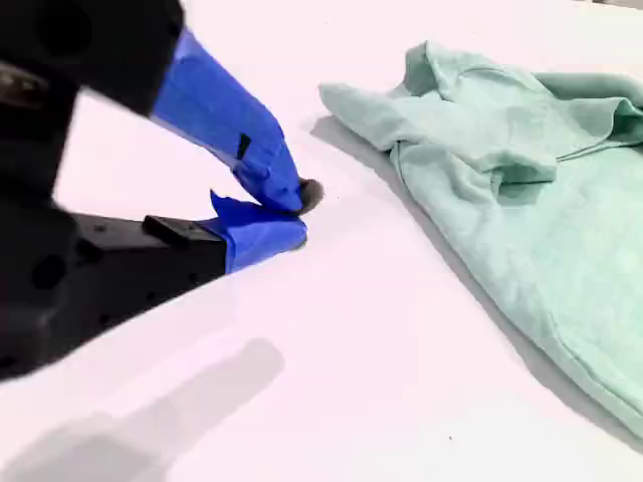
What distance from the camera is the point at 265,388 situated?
140mm

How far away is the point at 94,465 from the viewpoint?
12.3 cm

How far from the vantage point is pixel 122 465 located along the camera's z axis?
122 millimetres

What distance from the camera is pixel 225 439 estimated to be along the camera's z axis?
128 millimetres
